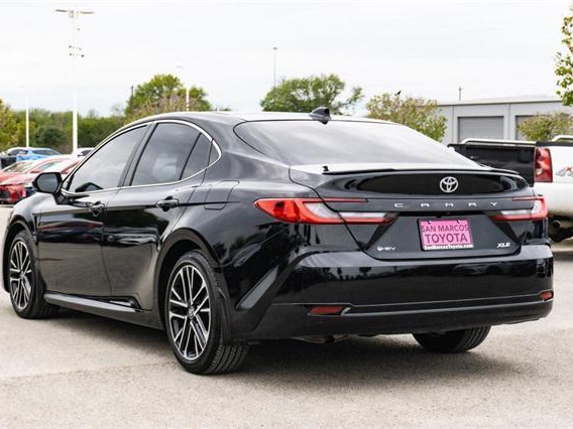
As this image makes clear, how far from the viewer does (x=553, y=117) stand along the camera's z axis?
191ft

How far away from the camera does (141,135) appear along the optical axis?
7696mm

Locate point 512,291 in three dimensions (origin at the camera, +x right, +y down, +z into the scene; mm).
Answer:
(1301, 443, 6268)

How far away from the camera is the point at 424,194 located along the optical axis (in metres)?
6.02

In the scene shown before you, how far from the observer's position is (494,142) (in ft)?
53.3

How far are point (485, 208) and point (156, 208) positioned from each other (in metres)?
2.07

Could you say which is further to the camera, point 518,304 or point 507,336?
point 507,336

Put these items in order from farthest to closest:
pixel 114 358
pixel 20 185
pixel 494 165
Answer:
1. pixel 20 185
2. pixel 494 165
3. pixel 114 358

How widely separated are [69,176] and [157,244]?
6.62 ft

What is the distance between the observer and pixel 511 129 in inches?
3095

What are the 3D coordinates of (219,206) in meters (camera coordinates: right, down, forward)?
(-0.39, -0.04, 6.28)

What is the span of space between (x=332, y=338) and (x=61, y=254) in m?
2.89

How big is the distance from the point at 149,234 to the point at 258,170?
104 cm

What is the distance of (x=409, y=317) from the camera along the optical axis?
590 centimetres

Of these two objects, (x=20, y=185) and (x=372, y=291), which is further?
(x=20, y=185)

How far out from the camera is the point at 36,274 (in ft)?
28.4

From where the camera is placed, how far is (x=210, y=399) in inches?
229

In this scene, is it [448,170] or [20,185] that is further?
[20,185]

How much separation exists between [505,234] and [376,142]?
3.49 feet

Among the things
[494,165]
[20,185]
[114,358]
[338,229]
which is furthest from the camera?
[20,185]

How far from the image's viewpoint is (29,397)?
5.85m

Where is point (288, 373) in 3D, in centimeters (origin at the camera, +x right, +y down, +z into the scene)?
(1, 96, 656)

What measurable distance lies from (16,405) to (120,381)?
2.53 ft
